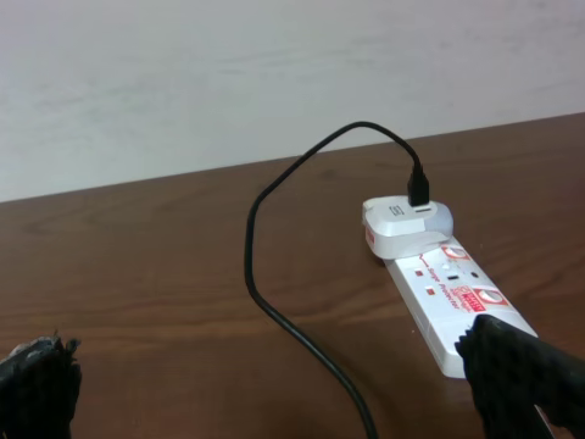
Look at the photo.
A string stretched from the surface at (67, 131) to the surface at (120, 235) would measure 20.6 cm.
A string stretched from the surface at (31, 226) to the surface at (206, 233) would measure 27.3 cm.
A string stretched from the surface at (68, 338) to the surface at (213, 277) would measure 14.0 cm.
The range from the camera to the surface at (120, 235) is 47.1 cm.
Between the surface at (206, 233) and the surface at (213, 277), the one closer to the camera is the surface at (213, 277).
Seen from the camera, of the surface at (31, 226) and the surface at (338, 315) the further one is the surface at (31, 226).
